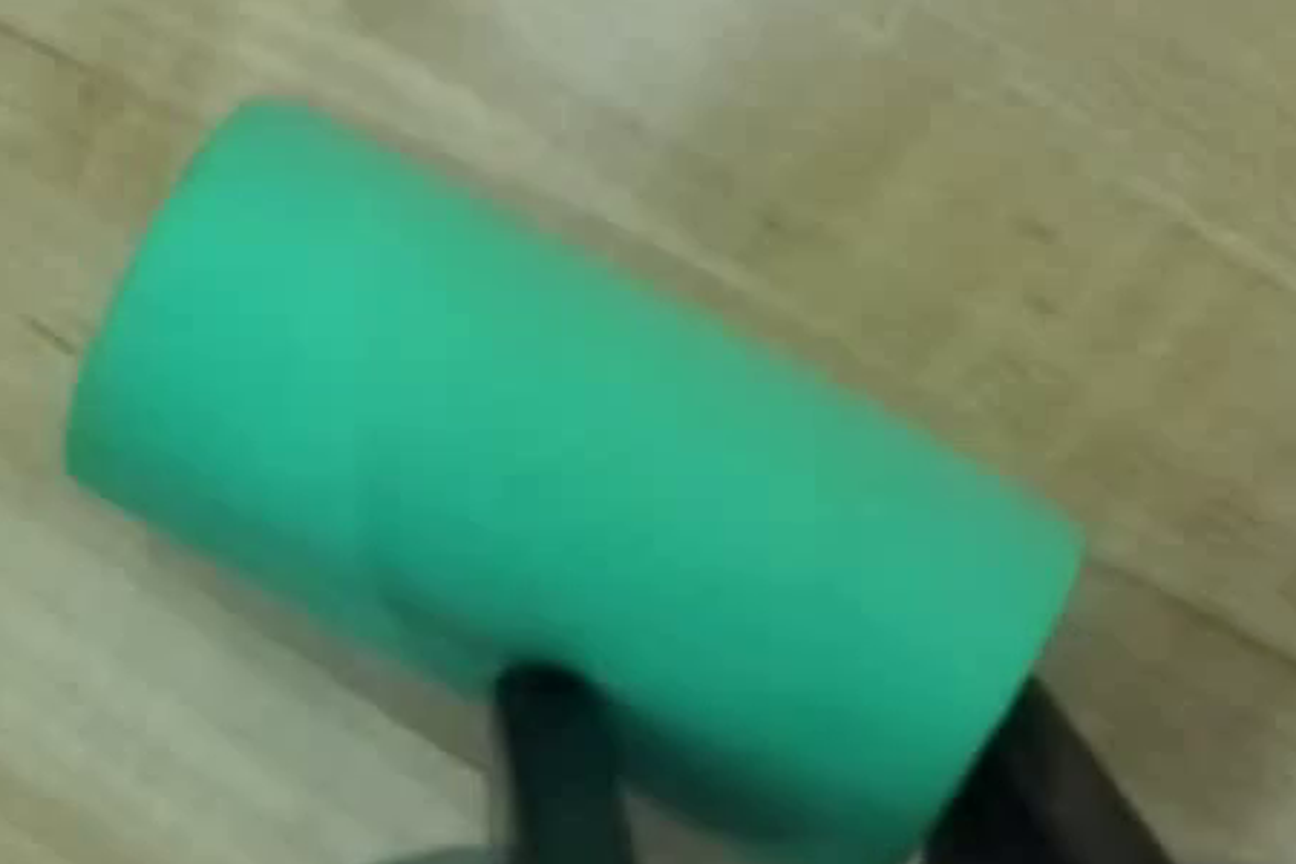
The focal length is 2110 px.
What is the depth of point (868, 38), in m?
0.182
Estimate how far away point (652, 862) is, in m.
0.199
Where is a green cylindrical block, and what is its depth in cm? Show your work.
Pixel: (482, 450)
Edge pixels: (140, 255), (985, 732)
Size in pixels = √((985 - 140)² + (732 - 255)²) = 970 px
True size ≈ 7.5 cm
Depth = focal length × true size / size in pixels = 2110 × 7.5 / 970 = 16.3 cm
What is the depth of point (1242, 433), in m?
0.181
